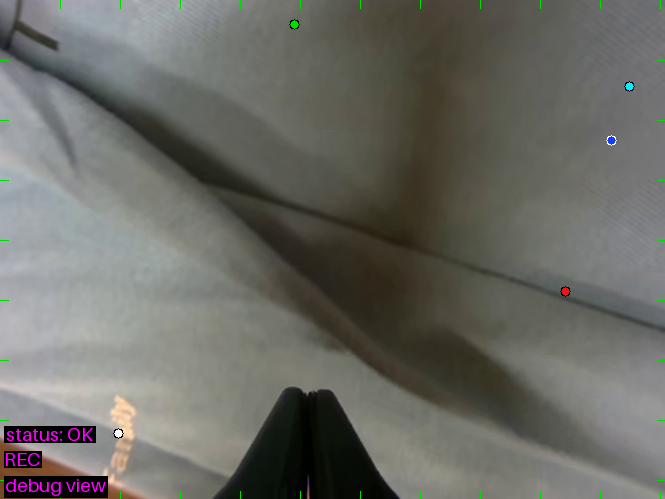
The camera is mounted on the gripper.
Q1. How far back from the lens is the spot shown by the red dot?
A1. 10.1 cm.

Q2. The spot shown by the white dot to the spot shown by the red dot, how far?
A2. 13.1 cm.

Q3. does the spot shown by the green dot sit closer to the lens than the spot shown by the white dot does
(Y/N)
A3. Y.

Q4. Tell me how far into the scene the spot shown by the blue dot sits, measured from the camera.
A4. 8.5 cm.

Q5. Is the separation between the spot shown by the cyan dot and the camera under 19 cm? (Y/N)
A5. Y.

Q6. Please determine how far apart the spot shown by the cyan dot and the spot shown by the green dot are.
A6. 6.1 cm.

